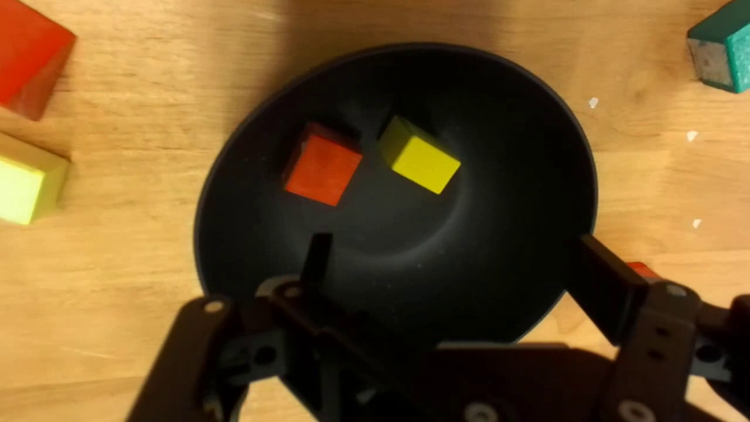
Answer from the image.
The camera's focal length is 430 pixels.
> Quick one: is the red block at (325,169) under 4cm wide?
yes
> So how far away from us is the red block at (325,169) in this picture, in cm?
approximately 20cm
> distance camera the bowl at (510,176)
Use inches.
approximately 9in
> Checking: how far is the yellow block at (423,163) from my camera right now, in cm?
approximately 19cm
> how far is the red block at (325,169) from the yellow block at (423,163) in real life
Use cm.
approximately 5cm
